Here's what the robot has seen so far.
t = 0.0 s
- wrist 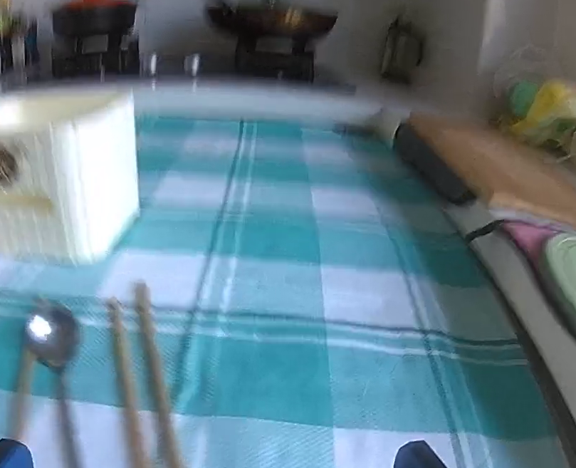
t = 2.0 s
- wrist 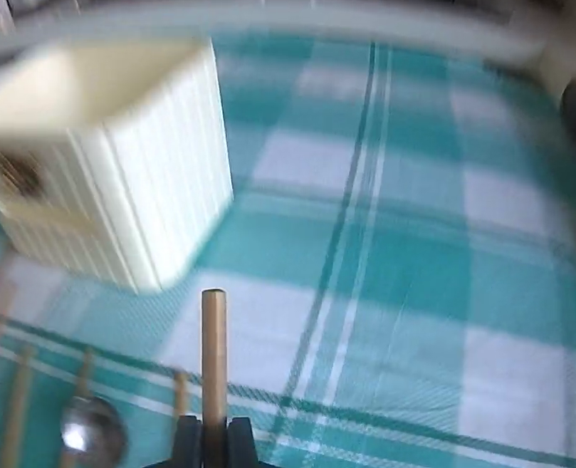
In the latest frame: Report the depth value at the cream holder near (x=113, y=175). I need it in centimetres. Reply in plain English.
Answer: The scene depth at the cream holder near (x=113, y=175) is 21.0 cm.
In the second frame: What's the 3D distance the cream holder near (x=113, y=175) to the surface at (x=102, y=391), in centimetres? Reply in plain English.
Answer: The cream holder near (x=113, y=175) and the surface at (x=102, y=391) sit about 12.5 cm from each other.
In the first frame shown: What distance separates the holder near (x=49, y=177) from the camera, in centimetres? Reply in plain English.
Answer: Relative to the camera, the holder near (x=49, y=177) sits at a depth of 30.8 cm.
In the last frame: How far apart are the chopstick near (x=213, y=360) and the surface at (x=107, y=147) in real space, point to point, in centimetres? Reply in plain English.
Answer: The real-world distance between the chopstick near (x=213, y=360) and the surface at (x=107, y=147) is approximately 12.8 cm.
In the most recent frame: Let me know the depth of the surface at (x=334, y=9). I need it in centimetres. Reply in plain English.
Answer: The surface at (x=334, y=9) appears at a camera distance of 57.4 cm.
